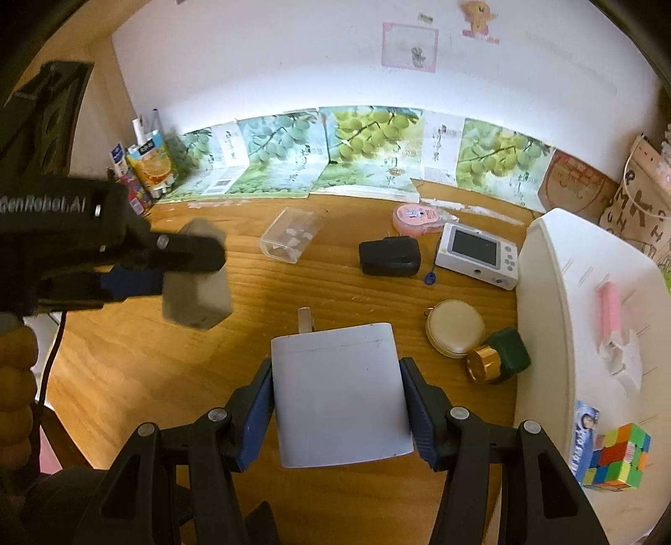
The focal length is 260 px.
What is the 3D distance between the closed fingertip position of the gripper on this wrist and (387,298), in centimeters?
12.4

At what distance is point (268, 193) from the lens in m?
0.36

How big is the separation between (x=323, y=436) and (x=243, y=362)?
153 millimetres

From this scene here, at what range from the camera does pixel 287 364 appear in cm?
9.8

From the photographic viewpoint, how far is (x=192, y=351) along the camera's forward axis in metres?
0.23

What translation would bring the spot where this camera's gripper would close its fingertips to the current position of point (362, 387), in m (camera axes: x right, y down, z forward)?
(0.008, -0.002, -0.036)

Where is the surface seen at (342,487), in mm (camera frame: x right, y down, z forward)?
(2, 141, 153)

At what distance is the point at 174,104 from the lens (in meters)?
0.31

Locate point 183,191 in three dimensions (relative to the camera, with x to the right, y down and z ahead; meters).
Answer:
(-0.308, -0.206, 0.412)

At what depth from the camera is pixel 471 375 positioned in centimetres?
18.2

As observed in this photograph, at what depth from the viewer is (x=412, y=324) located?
0.22m

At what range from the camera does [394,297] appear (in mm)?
240

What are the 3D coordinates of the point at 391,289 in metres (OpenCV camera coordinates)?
(0.050, -0.007, 0.246)

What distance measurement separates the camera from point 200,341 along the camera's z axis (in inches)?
9.07

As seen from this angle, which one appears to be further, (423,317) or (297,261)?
(297,261)

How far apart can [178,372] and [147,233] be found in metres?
0.19

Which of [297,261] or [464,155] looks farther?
[464,155]

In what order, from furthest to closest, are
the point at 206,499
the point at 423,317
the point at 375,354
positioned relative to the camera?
1. the point at 423,317
2. the point at 375,354
3. the point at 206,499

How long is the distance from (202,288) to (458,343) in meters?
0.18

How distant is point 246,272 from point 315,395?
21.4cm

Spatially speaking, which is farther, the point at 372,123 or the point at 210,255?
the point at 372,123

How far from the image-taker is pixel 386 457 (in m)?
0.08

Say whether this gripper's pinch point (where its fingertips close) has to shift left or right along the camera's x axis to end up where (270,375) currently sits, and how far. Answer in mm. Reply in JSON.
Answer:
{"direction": "left", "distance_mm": 30}

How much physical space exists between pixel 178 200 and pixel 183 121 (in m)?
0.17

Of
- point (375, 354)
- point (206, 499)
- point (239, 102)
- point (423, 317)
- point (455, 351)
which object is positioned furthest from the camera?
point (239, 102)

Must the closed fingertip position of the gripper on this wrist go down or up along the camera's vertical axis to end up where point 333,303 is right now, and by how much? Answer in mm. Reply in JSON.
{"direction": "up", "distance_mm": 30}

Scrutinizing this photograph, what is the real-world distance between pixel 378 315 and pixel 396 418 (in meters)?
0.15
